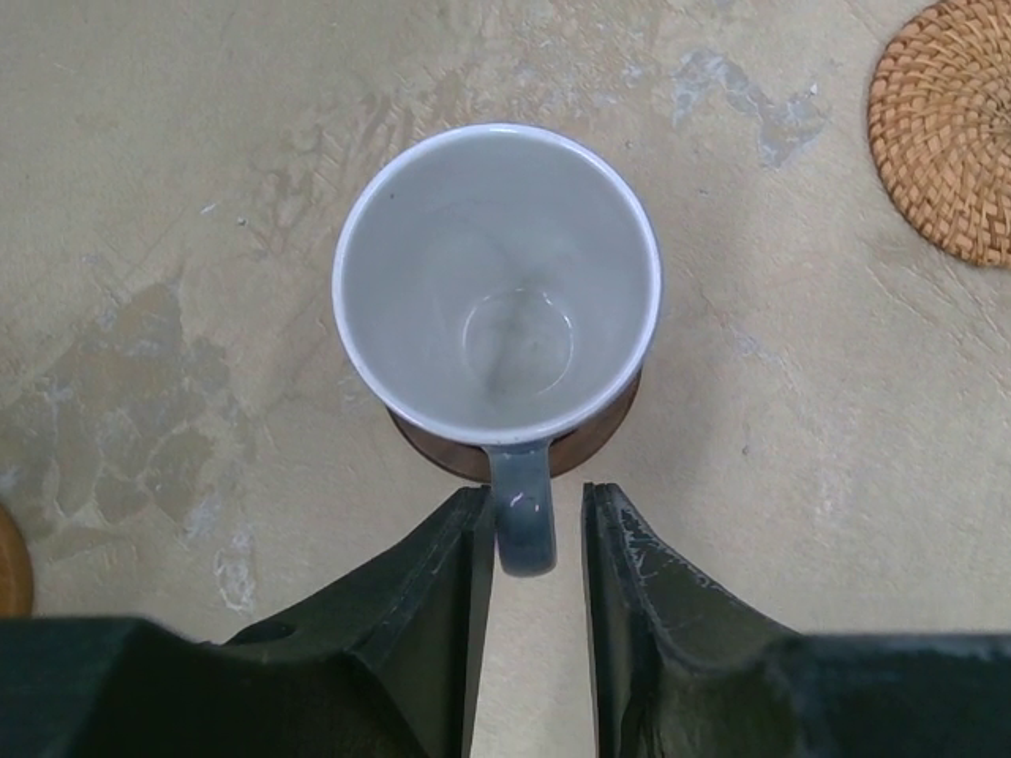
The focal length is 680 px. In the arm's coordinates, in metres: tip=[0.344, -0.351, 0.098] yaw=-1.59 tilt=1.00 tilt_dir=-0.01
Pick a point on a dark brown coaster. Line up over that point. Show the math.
Dark brown coaster: pixel (469, 466)
Where the gripper would land: (541, 500)
Error right in the image ≈ -0.027 m
Error up in the image ≈ 0.010 m
Image right, in the arm's axes = (cos(yaw), sin(yaw)) = (cos(-1.59), sin(-1.59)) = (-0.019, -1.000)
Image up, in the arm's axes = (-sin(yaw), cos(yaw)) = (1.000, -0.019)
Move = error right × image right + error up × image up = -0.027 × (-0.019, -1.000) + 0.010 × (1.000, -0.019) = (0.011, 0.027) m
New position = tip + move = (0.344, -0.351) + (0.011, 0.027) = (0.355, -0.324) m
Distance to move = √(0.011² + 0.027²) = 0.029 m
Lined up already (within 0.02 m)? 0.029 ≥ 0.02, so no
